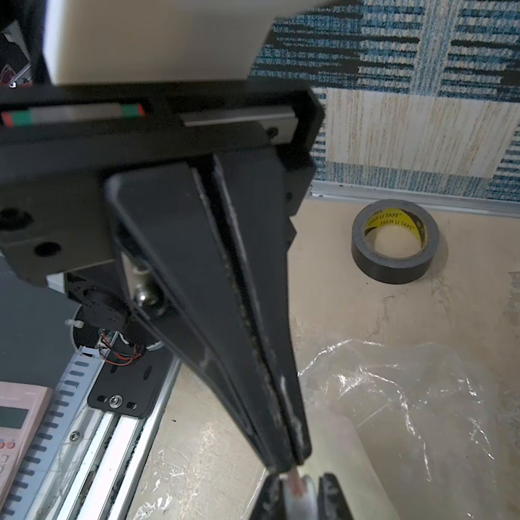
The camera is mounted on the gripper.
**If the image were displayed upside down on a monitor, which of the tape roll or the pink calculator would a viewer see further down the screen?**
The tape roll

**If a level laser beam moves downward across the image from its top, which of the pink calculator or the tape roll does it cross first?**
The tape roll

**To move the tape roll farther from the frame's centre, would a right or left pan of the camera help?**
Left

**If I tell you to grab whichever is farther left in the image, which do you take, the tape roll or the pink calculator?**
The pink calculator

**To drag the pink calculator away from the centre of the photo, which way should it be pulled, left or right?**
Left

